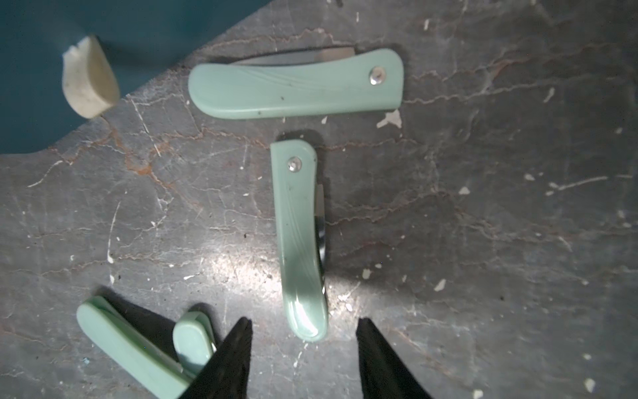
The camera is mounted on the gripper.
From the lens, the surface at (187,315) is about 13 centimeters away.
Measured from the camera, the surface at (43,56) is 8 centimeters away.
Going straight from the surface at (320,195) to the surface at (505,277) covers 10 centimeters.
